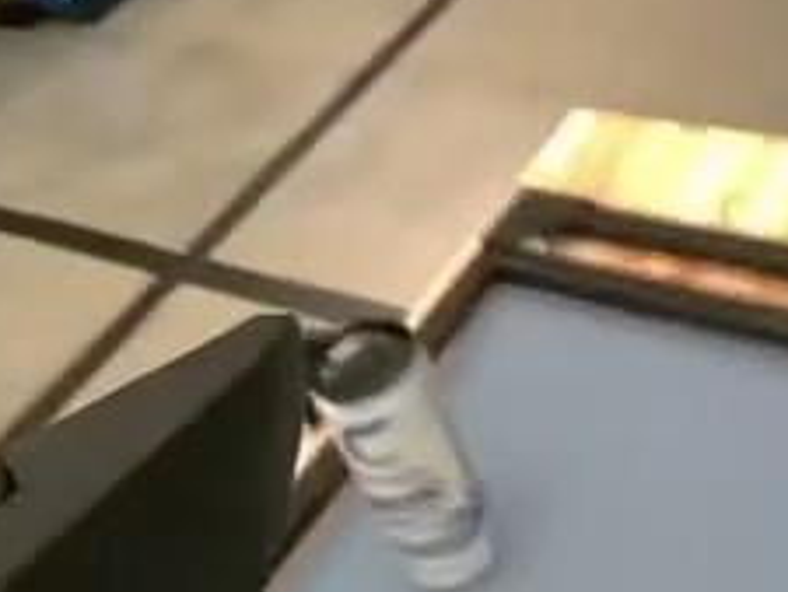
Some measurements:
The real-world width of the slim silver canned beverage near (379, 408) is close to 0.05 m.
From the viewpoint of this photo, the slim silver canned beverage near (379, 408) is 0.52 m away.
